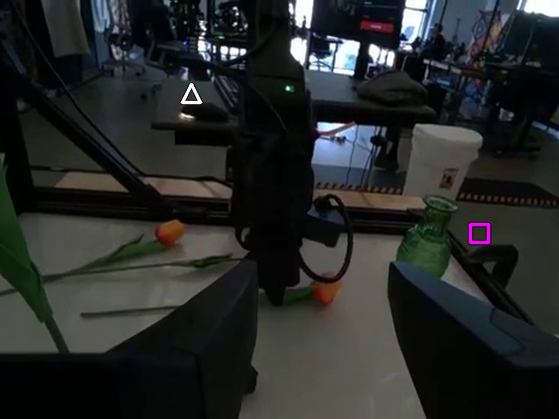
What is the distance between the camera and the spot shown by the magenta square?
2.54m.
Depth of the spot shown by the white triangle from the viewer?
1.22m.
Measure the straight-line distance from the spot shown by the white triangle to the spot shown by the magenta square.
2.18m.
